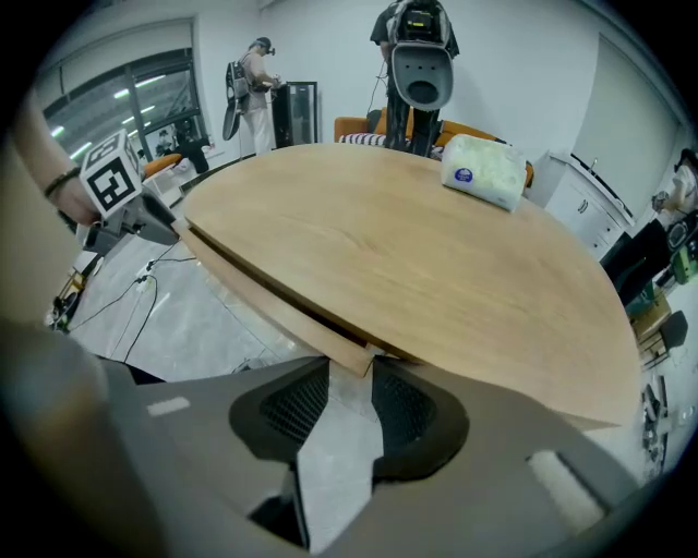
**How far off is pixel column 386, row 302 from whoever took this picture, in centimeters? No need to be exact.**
Roughly 10 centimeters

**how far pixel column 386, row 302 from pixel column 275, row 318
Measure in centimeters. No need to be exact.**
Roughly 7 centimeters

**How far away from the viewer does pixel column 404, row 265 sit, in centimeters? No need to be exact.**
Roughly 11 centimeters

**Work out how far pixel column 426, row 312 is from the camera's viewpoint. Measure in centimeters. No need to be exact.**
Roughly 9 centimeters

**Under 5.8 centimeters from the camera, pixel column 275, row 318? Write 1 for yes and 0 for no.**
0

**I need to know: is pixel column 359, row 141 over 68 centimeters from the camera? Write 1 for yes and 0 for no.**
1

